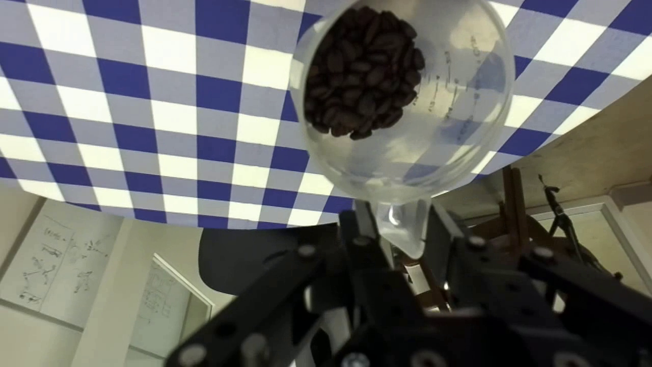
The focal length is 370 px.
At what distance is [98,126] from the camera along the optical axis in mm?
402

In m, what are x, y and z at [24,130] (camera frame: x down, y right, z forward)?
(-0.057, -0.326, 0.403)

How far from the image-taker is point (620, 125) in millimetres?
1495

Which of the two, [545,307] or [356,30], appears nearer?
[545,307]

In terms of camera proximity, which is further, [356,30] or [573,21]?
[573,21]

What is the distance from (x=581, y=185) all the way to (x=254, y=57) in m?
1.92

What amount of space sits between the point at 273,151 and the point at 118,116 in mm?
166

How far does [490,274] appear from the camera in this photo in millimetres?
103

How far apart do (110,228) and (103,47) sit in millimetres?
1600

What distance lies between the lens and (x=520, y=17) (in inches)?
12.60

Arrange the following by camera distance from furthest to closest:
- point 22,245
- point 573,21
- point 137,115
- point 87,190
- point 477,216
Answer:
point 477,216, point 22,245, point 87,190, point 137,115, point 573,21

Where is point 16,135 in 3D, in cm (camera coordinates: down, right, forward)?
(-5.3, -33.8, 40.8)

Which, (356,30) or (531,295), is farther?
(356,30)

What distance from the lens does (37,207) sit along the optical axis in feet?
4.49

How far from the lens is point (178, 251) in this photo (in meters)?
2.06

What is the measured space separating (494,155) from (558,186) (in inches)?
62.77

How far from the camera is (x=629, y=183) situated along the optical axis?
1794 millimetres

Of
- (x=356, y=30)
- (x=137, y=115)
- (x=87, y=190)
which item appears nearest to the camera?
(x=356, y=30)

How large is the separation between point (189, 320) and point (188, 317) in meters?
0.03

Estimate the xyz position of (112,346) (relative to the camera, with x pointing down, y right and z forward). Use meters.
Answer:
(0.737, -0.968, 1.693)

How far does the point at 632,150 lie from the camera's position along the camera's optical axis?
1.62 m

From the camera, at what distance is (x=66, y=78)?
0.35 m

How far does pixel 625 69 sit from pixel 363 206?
36.2cm
